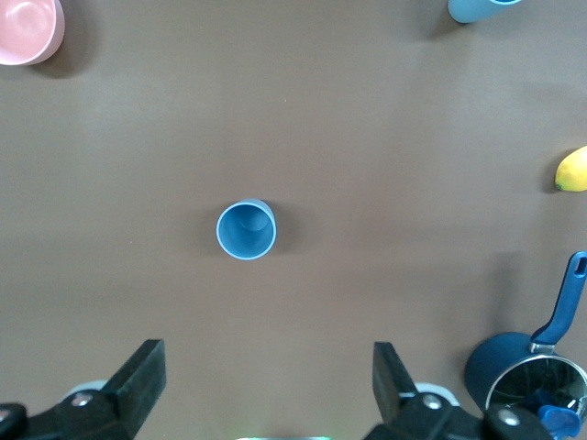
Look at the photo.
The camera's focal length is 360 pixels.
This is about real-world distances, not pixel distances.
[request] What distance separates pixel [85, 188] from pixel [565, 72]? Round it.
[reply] 76 centimeters
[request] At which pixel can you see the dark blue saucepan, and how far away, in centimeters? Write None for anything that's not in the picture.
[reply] [527, 360], 54 centimeters
